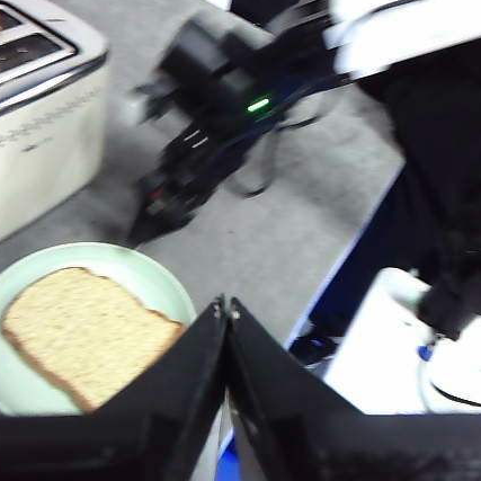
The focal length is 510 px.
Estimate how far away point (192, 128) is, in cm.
44.1
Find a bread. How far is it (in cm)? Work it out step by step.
Pixel: (76, 323)
Edges: (45, 377), (122, 287)
Apparent size = √((122 - 45)² + (377 - 287)²) = 118 px
Physical size ≈ 10.9 cm
Distance from the camera = focal length × physical size / apparent size = 510 × 10.9 / 118 = 47.1 cm
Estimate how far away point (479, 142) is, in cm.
77.6
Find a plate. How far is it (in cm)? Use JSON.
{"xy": [12, 388], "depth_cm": 43.9}
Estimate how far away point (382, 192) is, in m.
0.77
